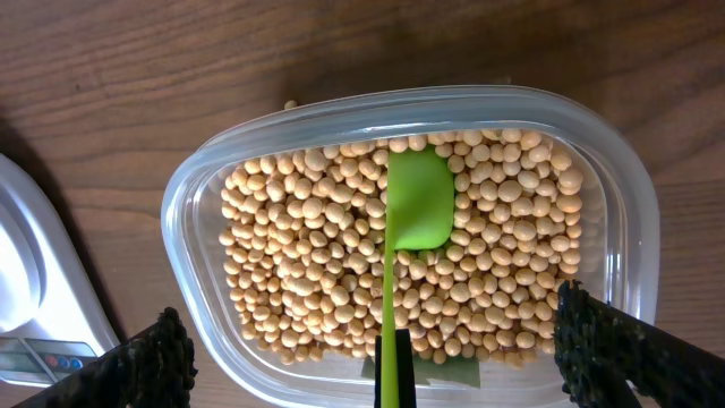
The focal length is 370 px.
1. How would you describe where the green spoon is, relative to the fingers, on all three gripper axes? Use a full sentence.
Expressed in the hand's own frame, the displacement to the green spoon is 2.2 cm to the right, 1.0 cm up and 4.6 cm forward.
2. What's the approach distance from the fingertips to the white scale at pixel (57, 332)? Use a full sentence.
The along-axis distance from the fingertips to the white scale works out to 13.2 cm.
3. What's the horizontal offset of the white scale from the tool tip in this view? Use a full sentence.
Lining my fingers up with the white scale takes a sideways move of 22.5 cm to the left.
